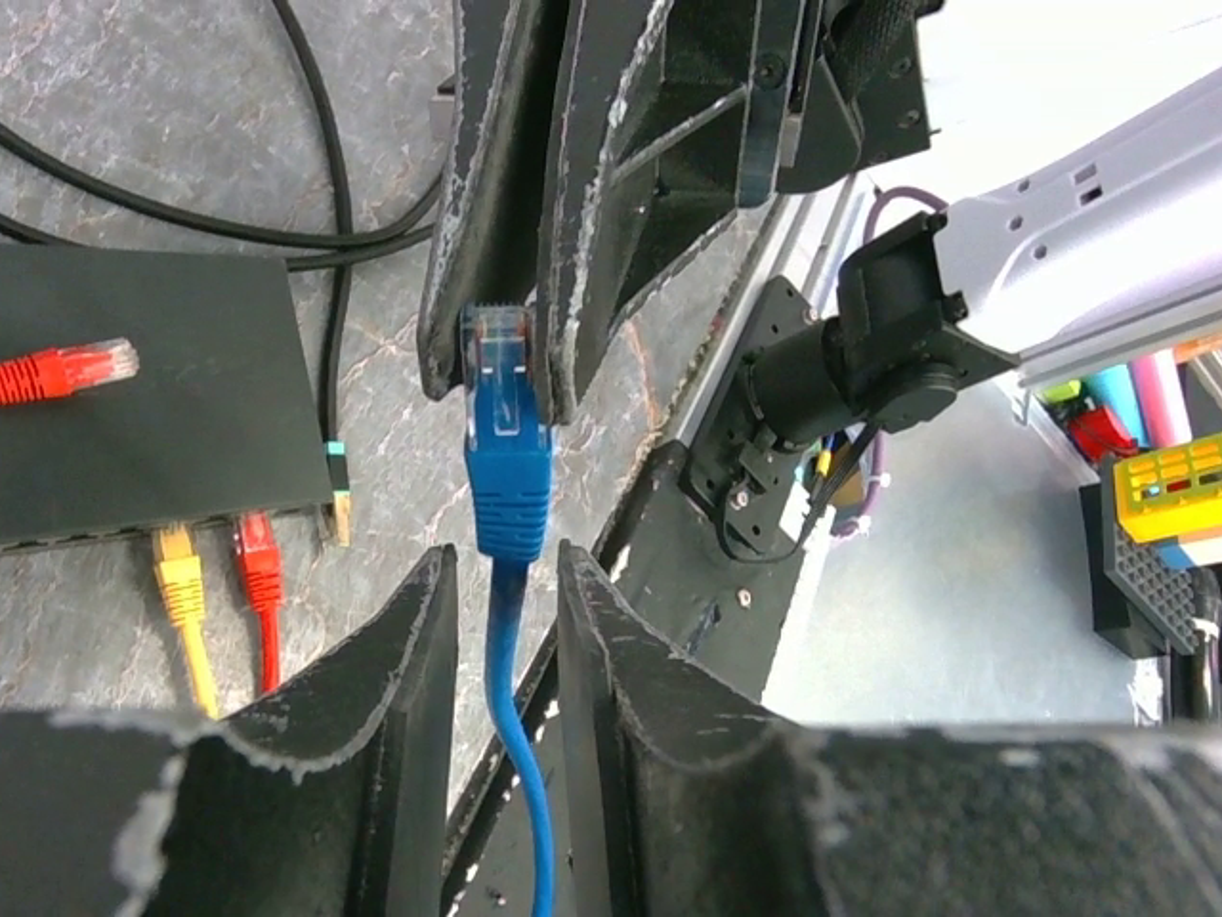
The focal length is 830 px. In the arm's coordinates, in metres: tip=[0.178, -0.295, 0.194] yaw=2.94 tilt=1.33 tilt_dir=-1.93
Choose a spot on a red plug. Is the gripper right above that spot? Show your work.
Red plug: pixel (254, 535)
Going straight down, the gripper lands at: (235, 686)
Offset right in the picture ≈ -0.004 m
Offset up in the picture ≈ 0.051 m
Picture right, in the arm's axes = (cos(yaw), sin(yaw)) = (cos(2.94), sin(2.94)) = (-0.980, 0.200)
Picture up, in the arm's axes = (-sin(yaw), cos(yaw)) = (-0.200, -0.980)
Move = offset right × picture right + offset up × picture up = -0.004 × (-0.980, 0.200) + 0.051 × (-0.200, -0.980) = (-0.006, -0.051) m
New position = tip + move = (0.178, -0.295) + (-0.006, -0.051) = (0.172, -0.346) m
Length of the move = √((-0.006)² + (-0.051)²) = 0.051 m
Lined up (within 0.02 m)? 0.051 ≥ 0.02, so no
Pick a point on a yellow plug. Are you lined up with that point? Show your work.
Yellow plug: pixel (170, 539)
Going straight down, the gripper lands at: (235, 686)
Offset right in the picture ≈ -0.033 m
Offset up in the picture ≈ 0.044 m
Picture right, in the arm's axes = (cos(yaw), sin(yaw)) = (cos(2.94), sin(2.94)) = (-0.980, 0.200)
Picture up, in the arm's axes = (-sin(yaw), cos(yaw)) = (-0.200, -0.980)
Move = offset right × picture right + offset up × picture up = -0.033 × (-0.980, 0.200) + 0.044 × (-0.200, -0.980) = (0.024, -0.050) m
New position = tip + move = (0.178, -0.295) + (0.024, -0.050) = (0.202, -0.345) m
Length of the move = √(0.024² + (-0.050)²) = 0.055 m
Lined up (within 0.02 m)? 0.055 ≥ 0.02, so no
